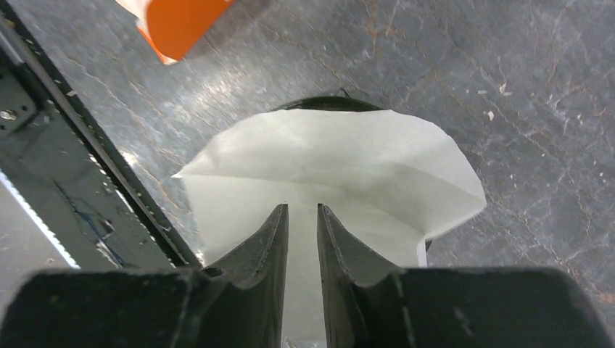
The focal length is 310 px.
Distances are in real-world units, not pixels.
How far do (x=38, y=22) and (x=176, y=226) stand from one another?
26.1cm

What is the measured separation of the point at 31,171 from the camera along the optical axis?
36.9 centimetres

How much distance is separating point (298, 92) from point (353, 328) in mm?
275

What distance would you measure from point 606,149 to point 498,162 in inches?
3.62

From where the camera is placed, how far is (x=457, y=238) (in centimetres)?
32.5

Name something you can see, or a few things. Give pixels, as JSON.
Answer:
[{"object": "single white coffee filter", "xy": [326, 174]}]

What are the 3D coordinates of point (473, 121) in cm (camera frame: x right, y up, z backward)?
(15.8, 5.0, -29.4)

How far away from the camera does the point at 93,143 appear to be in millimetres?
356

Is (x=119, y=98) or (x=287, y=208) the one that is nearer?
(x=287, y=208)

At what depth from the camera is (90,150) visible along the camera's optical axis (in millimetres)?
358

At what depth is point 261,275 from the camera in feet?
0.229

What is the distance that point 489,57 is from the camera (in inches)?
10.96

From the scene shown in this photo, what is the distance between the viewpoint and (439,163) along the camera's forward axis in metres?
0.110

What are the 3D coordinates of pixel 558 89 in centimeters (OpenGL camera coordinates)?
(22.6, 7.6, -27.7)

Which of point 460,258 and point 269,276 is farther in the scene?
point 460,258

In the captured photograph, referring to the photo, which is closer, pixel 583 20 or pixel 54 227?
pixel 583 20

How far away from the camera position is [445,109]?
0.295m

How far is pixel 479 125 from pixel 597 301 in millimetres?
227
